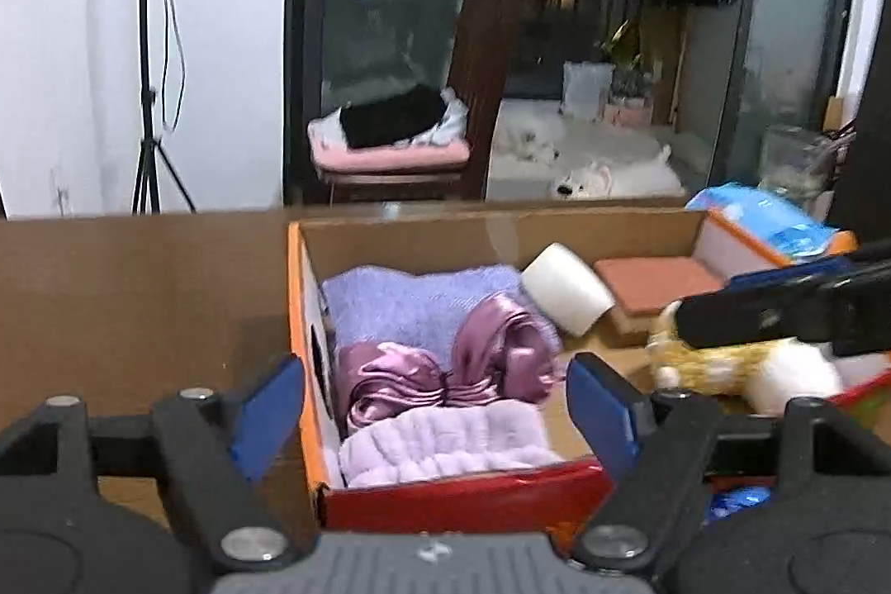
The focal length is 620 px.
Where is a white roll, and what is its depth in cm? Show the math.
Location: (565, 295)
Endpoints: (535, 258), (597, 322)
Apparent size = sqrt((597 - 535)**2 + (322 - 258)**2) = 89 px
Physical size ~ 6.0 cm
Distance from the camera = focal length * physical size / apparent size = 620 * 6.0 / 89 = 41.8 cm
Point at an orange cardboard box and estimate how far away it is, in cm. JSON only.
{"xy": [300, 291], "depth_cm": 31.9}
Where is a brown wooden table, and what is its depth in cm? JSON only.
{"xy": [26, 306], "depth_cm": 37.9}
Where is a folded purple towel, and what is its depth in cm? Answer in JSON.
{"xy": [414, 299], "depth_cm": 36.8}
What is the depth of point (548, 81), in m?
3.704
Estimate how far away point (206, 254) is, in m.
0.477
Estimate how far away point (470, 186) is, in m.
1.609
